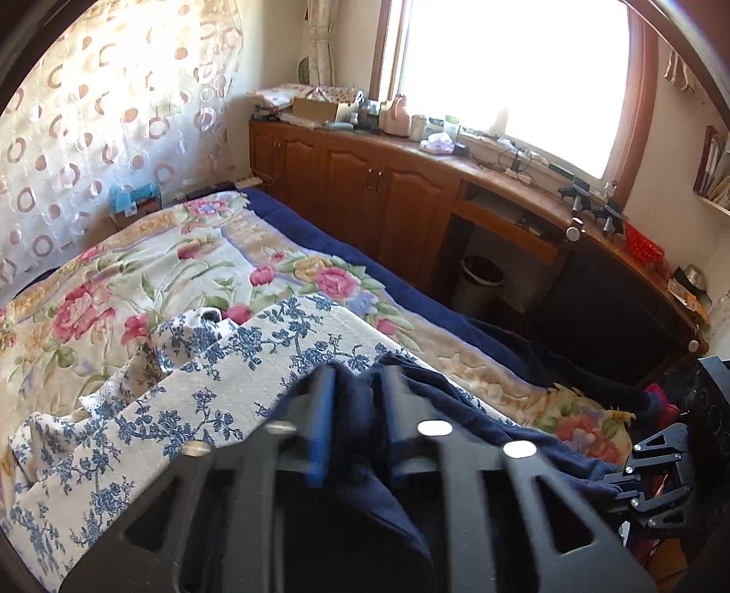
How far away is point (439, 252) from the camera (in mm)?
1136

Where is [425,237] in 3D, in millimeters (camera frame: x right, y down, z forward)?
(283, -302, 1140)

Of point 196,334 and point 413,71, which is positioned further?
point 413,71

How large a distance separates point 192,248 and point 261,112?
48.54 inches

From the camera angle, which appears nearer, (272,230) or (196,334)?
(196,334)

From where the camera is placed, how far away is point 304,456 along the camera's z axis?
6.8 cm

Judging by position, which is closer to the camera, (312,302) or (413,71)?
(312,302)

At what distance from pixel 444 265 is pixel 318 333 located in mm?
1105

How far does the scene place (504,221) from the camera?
35.33 inches

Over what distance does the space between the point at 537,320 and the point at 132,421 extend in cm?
78.8

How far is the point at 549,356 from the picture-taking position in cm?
57.7

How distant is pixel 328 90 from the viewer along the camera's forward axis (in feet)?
4.127

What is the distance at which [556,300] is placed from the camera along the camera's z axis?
1.786 ft

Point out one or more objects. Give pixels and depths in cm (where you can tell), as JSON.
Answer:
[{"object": "bin", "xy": [479, 283], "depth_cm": 123.2}, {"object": "floral blanket", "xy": [173, 264], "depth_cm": 68.9}, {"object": "wooden cabinet", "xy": [365, 182], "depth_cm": 119.6}, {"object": "dark blue sheet", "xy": [410, 291], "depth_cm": 73.8}, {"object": "navy garment", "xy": [360, 410]}]

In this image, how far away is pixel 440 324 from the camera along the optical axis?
0.668 metres

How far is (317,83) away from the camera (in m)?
1.296

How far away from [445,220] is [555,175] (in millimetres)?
588

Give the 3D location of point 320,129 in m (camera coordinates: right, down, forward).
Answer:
(-0.190, -0.903, 1.200)
